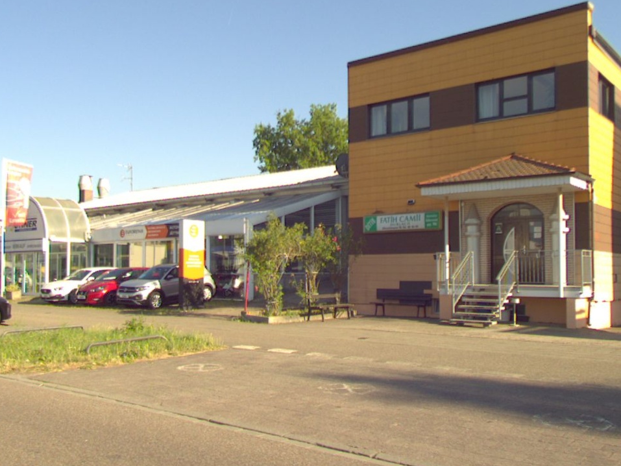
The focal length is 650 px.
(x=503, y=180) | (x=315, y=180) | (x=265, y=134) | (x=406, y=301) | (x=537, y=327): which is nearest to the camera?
(x=537, y=327)

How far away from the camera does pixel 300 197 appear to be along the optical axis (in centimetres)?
2853

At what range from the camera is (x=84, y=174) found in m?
51.9

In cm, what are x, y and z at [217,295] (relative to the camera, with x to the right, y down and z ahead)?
(-372, 243, 2566)

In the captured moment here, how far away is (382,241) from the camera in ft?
74.7

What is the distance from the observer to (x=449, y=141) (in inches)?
843

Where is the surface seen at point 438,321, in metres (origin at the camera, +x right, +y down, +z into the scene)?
(3.38, 2.29, 17.47)

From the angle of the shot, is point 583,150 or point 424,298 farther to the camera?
point 424,298

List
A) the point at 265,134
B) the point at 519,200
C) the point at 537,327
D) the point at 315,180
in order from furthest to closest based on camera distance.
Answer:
the point at 265,134
the point at 315,180
the point at 519,200
the point at 537,327

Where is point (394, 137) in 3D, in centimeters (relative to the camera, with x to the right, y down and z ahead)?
(284, -317, 2268)

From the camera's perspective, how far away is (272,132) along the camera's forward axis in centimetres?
7640

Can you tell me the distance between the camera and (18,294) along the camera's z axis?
95.0 feet

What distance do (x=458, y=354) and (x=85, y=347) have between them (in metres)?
6.24

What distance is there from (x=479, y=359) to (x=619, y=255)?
43.1ft

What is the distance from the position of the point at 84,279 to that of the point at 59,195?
9.25m

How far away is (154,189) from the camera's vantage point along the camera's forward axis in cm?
4468

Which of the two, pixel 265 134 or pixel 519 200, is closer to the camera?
pixel 519 200

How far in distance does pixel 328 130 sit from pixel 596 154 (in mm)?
57226

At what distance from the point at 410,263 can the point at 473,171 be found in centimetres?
427

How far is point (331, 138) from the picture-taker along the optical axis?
72.7 m

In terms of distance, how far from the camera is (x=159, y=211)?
33112mm

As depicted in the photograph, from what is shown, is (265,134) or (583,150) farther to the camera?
(265,134)

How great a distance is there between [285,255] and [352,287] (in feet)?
13.5
